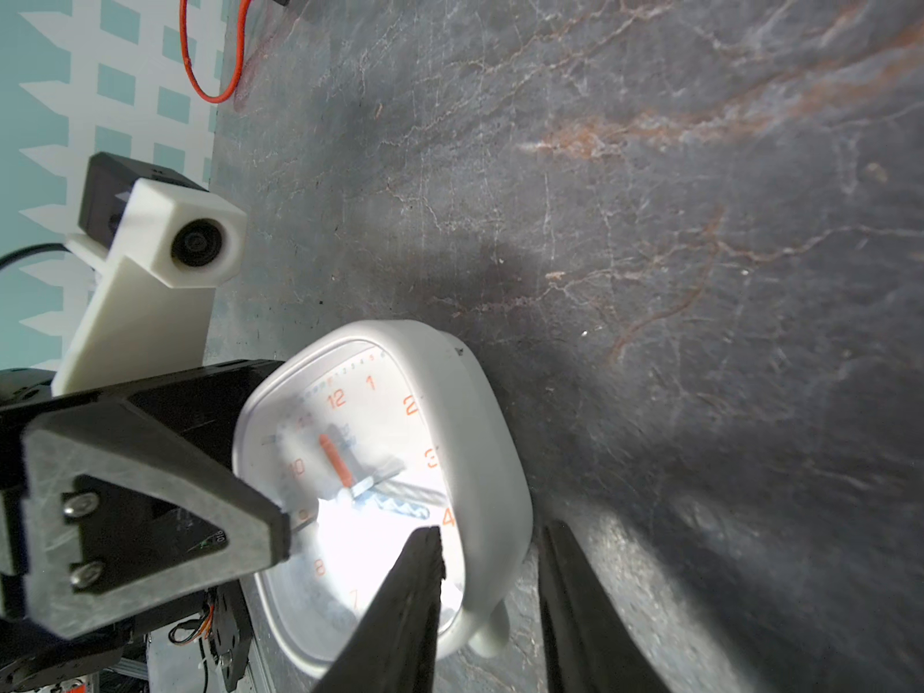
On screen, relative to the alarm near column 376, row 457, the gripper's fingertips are lower.
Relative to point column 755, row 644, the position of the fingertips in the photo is higher.
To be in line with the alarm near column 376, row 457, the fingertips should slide 3.9 centimetres to the left.
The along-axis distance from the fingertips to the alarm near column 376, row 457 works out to 3.6 centimetres.
